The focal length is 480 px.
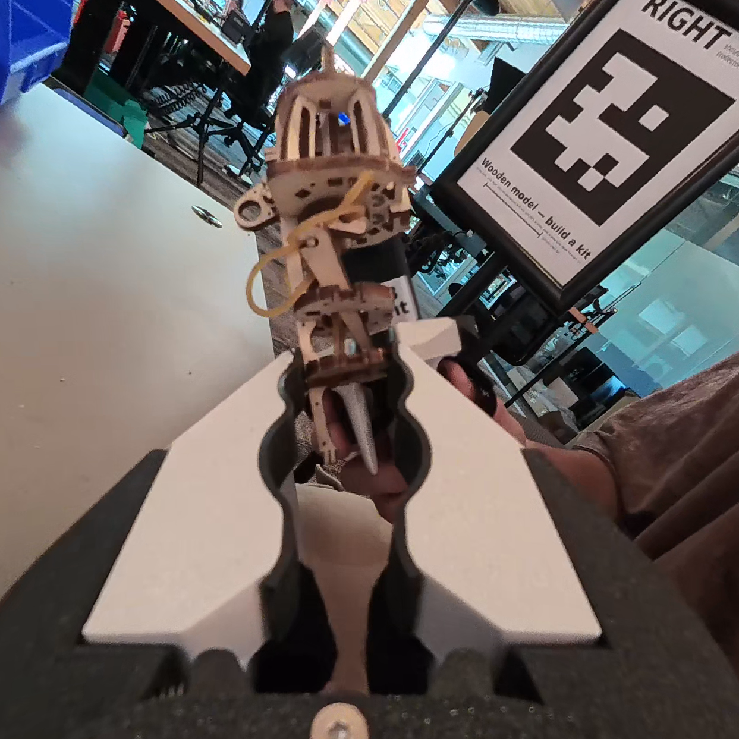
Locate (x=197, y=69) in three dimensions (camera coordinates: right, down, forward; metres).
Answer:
(-0.581, -0.990, 1.652)

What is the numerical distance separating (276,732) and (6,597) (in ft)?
0.147

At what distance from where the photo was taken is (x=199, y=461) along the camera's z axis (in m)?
0.089

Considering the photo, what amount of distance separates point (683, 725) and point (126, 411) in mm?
231

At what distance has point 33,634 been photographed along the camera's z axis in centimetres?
5.8

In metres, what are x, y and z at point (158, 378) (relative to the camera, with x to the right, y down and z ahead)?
(-0.118, 0.006, 0.261)

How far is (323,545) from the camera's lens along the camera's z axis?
248 millimetres

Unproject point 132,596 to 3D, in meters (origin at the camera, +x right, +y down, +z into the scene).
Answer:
(-0.034, 0.032, 0.064)

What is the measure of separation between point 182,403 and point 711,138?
55.0 centimetres

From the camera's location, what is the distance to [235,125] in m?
3.992

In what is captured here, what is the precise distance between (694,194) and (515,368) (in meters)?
4.043

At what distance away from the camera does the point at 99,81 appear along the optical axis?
6.660 ft

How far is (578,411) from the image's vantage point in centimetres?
440.7

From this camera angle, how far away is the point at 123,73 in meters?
2.291

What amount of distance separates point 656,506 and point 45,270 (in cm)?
43.4

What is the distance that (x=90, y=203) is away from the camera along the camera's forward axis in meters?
0.364

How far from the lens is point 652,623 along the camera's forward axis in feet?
0.210
